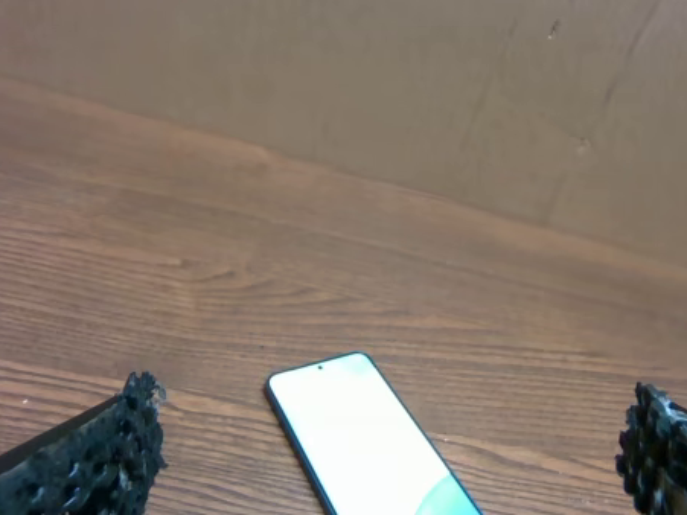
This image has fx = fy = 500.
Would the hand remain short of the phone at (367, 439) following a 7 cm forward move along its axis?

yes

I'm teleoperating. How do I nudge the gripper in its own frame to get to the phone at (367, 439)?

Move 1.8 cm to the left, 15.8 cm down and 13.6 cm forward.

